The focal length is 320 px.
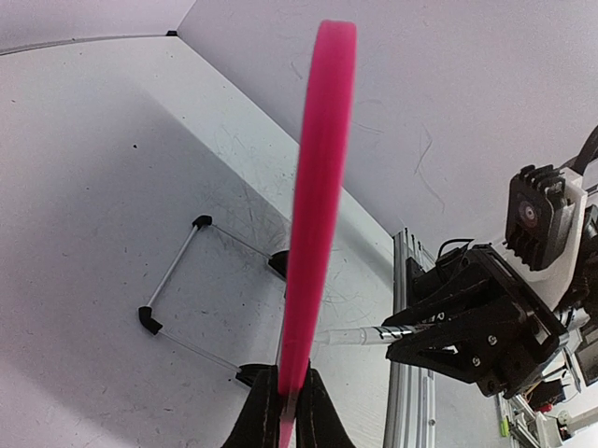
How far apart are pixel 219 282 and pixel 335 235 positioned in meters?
0.277

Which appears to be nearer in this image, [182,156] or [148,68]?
[182,156]

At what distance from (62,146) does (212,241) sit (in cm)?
20.3

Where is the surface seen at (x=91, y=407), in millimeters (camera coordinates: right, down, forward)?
(-142, 135, 168)

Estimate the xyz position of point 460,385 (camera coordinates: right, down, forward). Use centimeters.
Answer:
(34.2, 33.7, 52.0)

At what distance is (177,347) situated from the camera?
247 millimetres

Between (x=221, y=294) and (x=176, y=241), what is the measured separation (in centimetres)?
7.3

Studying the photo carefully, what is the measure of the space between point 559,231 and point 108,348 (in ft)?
1.006

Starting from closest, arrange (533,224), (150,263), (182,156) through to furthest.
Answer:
(533,224) → (150,263) → (182,156)

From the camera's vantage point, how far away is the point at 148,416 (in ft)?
0.629

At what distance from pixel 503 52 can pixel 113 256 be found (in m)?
0.754

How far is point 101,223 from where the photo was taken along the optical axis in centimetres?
26.4

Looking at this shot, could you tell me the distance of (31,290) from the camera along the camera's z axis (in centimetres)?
18.4

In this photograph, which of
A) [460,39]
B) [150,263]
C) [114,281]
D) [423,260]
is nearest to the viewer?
[114,281]

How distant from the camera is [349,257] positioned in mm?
538

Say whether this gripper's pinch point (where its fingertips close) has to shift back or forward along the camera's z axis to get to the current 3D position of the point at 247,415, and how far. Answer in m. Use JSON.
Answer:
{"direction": "back", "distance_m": 0.028}

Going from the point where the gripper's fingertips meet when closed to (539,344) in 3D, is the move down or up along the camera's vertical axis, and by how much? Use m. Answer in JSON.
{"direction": "down", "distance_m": 0.025}

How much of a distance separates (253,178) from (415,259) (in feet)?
1.391

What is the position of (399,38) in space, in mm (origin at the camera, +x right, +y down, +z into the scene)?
(222, -367, 555)

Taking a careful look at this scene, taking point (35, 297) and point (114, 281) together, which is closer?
point (35, 297)

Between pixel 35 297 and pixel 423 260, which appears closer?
pixel 35 297

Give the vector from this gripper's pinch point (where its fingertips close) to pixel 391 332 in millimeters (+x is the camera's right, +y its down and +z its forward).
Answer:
(55, 12, 69)

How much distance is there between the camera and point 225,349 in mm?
279

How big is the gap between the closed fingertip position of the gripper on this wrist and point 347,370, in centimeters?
31.4

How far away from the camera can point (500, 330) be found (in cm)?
14.9

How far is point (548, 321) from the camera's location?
146 millimetres

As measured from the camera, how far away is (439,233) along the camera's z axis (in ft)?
2.380
